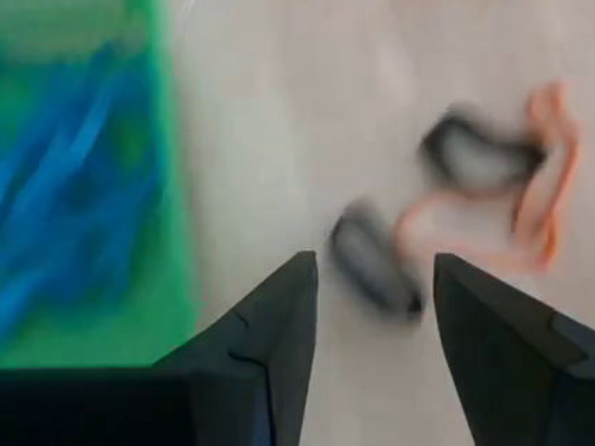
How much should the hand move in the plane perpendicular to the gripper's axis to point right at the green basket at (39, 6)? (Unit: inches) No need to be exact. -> 5 to the left / 2 up
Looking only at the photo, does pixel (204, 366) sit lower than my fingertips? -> yes
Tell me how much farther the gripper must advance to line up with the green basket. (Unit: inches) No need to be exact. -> 4
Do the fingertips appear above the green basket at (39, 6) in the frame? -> no
